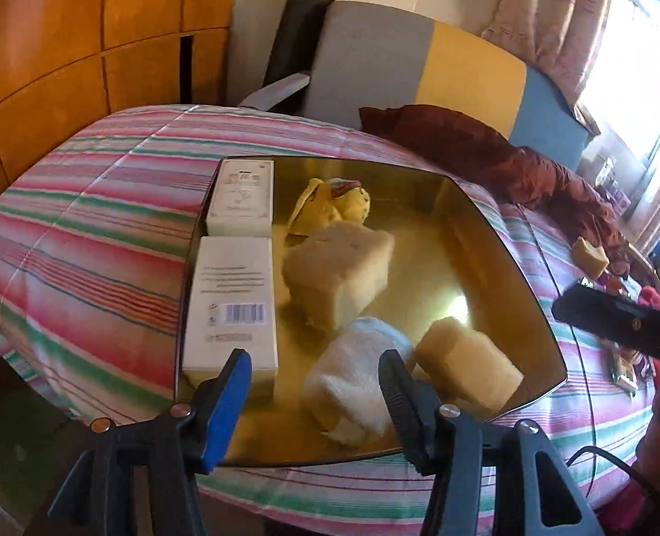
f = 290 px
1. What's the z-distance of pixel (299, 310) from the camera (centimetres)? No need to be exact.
22 centimetres.
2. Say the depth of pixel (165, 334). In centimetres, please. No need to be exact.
Around 18 centimetres.
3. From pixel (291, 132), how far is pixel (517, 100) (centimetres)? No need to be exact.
I'd say 89 centimetres.
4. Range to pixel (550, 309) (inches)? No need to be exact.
About 11 inches from the camera.
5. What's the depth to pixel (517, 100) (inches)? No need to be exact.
29 inches.
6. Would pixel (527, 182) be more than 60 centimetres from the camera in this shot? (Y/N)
N
